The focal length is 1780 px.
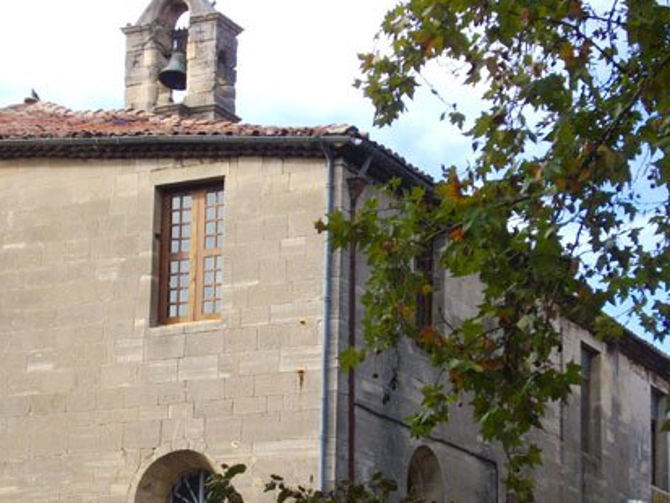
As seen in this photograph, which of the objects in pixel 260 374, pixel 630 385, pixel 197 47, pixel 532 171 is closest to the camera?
pixel 532 171

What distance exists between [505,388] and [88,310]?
8343 millimetres

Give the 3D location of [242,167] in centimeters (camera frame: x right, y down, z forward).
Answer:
(-98, -89, 1889)

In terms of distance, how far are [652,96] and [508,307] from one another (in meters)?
1.71

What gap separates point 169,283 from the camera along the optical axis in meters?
19.2

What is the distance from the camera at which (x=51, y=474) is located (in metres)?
18.9

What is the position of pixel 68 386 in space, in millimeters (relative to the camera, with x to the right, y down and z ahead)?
(-2863, 1459, 19102)

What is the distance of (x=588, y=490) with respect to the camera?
2494 cm

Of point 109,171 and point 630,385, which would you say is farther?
point 630,385

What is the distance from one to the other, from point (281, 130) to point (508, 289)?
23.1ft

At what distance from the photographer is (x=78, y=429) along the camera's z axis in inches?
746

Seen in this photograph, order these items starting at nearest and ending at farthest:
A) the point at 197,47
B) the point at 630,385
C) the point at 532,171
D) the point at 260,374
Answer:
the point at 532,171 < the point at 260,374 < the point at 197,47 < the point at 630,385

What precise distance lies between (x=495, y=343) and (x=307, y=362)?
619cm

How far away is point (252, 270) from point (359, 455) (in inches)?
88.5

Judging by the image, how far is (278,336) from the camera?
18308 millimetres

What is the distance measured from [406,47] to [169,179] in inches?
258

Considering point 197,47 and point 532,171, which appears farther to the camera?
point 197,47

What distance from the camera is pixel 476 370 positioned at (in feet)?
38.6

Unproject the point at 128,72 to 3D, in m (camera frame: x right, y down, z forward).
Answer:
(-2.61, -2.27, 22.49)

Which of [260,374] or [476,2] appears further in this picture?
[260,374]

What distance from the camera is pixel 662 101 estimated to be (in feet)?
37.1

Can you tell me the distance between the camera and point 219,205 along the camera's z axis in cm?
1917

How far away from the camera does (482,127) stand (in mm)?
12676
